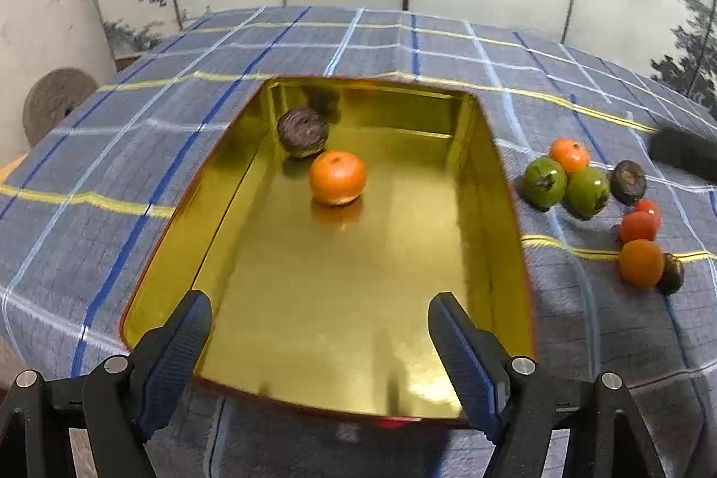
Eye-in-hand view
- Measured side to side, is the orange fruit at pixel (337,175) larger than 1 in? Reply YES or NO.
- YES
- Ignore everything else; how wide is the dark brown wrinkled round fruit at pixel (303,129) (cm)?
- About 4 cm.
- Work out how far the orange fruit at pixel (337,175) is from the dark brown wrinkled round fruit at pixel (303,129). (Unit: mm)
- 60 mm
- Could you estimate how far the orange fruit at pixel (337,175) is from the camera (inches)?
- It's about 9 in away.
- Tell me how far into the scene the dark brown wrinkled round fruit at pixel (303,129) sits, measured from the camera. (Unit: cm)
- The camera is 26 cm from the dark brown wrinkled round fruit at pixel (303,129).
